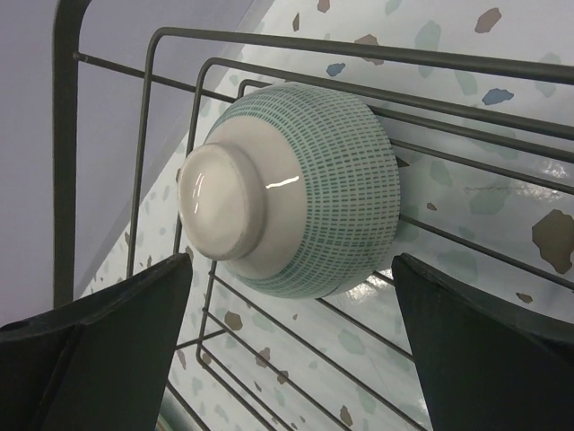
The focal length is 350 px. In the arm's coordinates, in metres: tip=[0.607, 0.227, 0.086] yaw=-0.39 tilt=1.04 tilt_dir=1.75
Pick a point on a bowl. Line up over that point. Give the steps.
Bowl: at (290, 190)
Going straight down, the gripper lands at: (290, 263)
Offset right in the picture ≈ 0.009 m
Offset up in the picture ≈ 0.031 m
Picture right, in the arm's axes = (cos(yaw), sin(yaw)) = (cos(-0.39), sin(-0.39)) = (0.925, -0.380)
Picture up, in the arm's axes = (-sin(yaw), cos(yaw)) = (0.380, 0.925)
Move = offset right × picture right + offset up × picture up = 0.009 × (0.925, -0.380) + 0.031 × (0.380, 0.925) = (0.020, 0.025) m
Target = tip + move = (0.607, 0.227) + (0.020, 0.025) = (0.627, 0.252) m
Length of the move = √(0.020² + 0.025²) = 0.032 m
Lined up before moving (within 0.02 m)? 0.032 ≥ 0.02, so no
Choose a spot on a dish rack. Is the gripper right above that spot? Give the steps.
Dish rack: at (65, 134)
Going straight down, the gripper lands at: (290, 263)
Offset right in the picture ≈ -0.078 m
Offset up in the picture ≈ 0.056 m
Picture right, in the arm's axes = (cos(yaw), sin(yaw)) = (cos(-0.39), sin(-0.39)) = (0.925, -0.380)
Picture up, in the arm's axes = (-sin(yaw), cos(yaw)) = (0.380, 0.925)
Move = offset right × picture right + offset up × picture up = -0.078 × (0.925, -0.380) + 0.056 × (0.380, 0.925) = (-0.051, 0.081) m
Target = tip + move = (0.607, 0.227) + (-0.051, 0.081) = (0.556, 0.308) m
Length of the move = √((-0.051)² + 0.081²) = 0.096 m
Lined up (within 0.02 m)? 0.096 ≥ 0.02, so no
